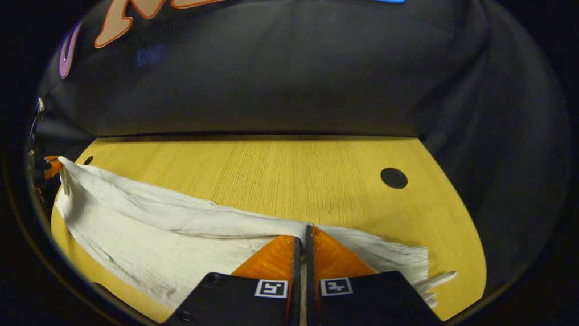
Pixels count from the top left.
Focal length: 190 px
Q: For this image, is the wooden bench near (x=278, y=170) less than 50 centimeters away from the camera?
A. Yes
B. No
A: A. Yes
Q: Which is nearest the camera out of point (x=380, y=275) and point (x=181, y=210)?
A. point (x=181, y=210)
B. point (x=380, y=275)
A: B. point (x=380, y=275)
Q: Please report the distance between the lens and point (x=271, y=204).
A. 26.3 centimeters
B. 85.9 centimeters
C. 47.5 centimeters
A: A. 26.3 centimeters
Q: Distance from the wooden bench near (x=278, y=170) to point (x=380, y=275)?
A. 8.7 centimeters
B. 15.2 centimeters
C. 26.3 centimeters
A: C. 26.3 centimeters
Q: Tell me the depth offset from point (x=216, y=223) to point (x=246, y=95).
A. 4.7 centimeters
B. 9.9 centimeters
A: B. 9.9 centimeters
Q: how much further is point (x=261, y=101) than point (x=323, y=54) from the cam
A. 3.5 centimeters
B. 6.2 centimeters
A: B. 6.2 centimeters
